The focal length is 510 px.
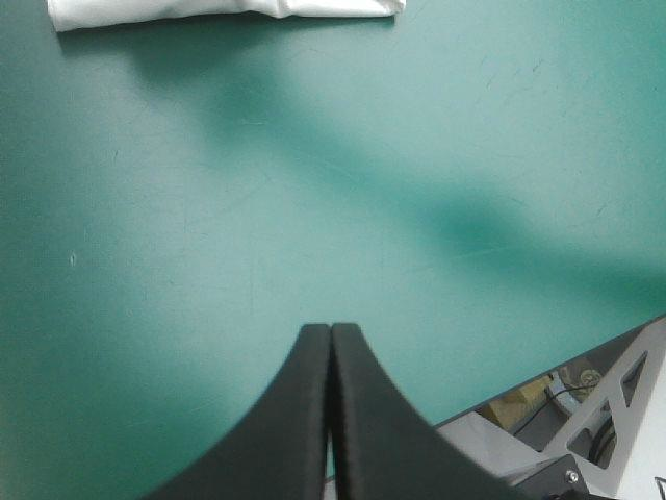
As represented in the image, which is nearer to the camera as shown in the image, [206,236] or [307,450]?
[307,450]

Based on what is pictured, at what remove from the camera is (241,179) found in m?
0.34

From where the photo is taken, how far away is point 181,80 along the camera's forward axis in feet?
1.15

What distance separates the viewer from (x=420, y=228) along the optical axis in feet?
1.20

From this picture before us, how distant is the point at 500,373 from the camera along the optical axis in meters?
0.35

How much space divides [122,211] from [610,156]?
1.250 ft

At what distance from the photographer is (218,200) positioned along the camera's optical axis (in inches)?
13.12

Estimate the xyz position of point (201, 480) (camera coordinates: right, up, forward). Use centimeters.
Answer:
(-1.5, -3.0, 6.1)

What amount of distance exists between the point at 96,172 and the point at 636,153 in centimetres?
42.2

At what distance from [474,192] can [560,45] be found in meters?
0.17

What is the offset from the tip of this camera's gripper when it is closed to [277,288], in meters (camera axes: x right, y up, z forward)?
(-0.034, -0.009, 0.207)

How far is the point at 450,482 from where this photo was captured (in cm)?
6.1

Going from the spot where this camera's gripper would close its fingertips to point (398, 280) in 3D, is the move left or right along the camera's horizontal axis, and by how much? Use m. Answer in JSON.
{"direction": "right", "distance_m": 0.045}

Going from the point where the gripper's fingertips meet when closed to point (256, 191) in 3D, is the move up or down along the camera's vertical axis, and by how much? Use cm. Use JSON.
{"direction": "up", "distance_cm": 5.4}

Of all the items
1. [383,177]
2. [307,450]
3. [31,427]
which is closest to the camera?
[307,450]

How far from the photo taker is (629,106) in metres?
0.45

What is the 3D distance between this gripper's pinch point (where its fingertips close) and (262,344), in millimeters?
203

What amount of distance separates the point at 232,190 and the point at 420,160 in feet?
0.46

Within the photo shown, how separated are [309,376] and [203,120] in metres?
0.28

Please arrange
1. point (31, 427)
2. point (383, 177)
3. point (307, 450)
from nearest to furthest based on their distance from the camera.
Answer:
point (307, 450), point (31, 427), point (383, 177)

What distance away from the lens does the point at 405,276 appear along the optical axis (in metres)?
0.35

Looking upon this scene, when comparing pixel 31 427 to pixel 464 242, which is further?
pixel 464 242

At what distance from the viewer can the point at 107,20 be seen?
34.2cm

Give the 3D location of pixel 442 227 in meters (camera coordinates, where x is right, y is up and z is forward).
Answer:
(0.082, -0.002, 0.371)

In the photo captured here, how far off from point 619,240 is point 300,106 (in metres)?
0.27

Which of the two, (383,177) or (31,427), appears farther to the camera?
(383,177)

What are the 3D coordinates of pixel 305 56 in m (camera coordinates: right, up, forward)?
(-0.017, 0.124, 0.382)
